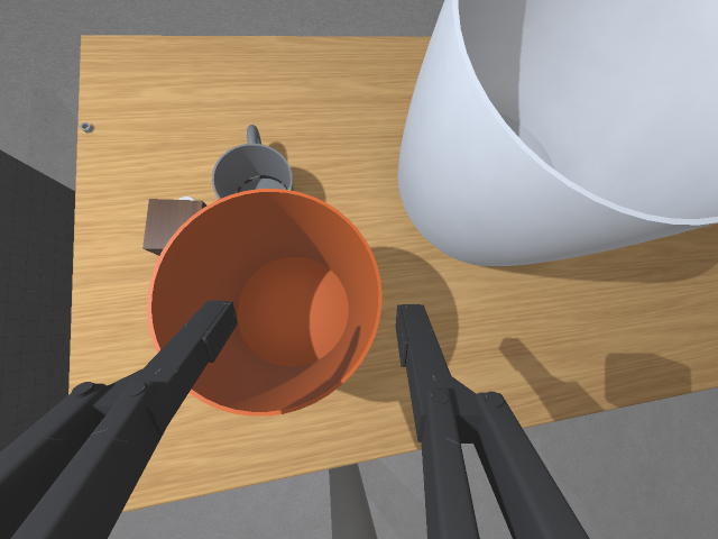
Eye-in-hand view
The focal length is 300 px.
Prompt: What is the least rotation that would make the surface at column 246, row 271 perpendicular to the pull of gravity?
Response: Around 87°

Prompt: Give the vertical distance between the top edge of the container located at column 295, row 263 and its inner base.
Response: Around 0.153 m

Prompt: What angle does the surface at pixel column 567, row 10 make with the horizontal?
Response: Around 88°

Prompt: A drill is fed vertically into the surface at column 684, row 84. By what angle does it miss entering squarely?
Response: Around 88°

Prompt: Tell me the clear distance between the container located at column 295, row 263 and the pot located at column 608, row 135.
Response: Around 0.091 m

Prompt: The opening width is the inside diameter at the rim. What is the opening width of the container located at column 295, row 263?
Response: Around 0.128 m

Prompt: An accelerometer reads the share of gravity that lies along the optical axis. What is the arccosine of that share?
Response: Around 13°

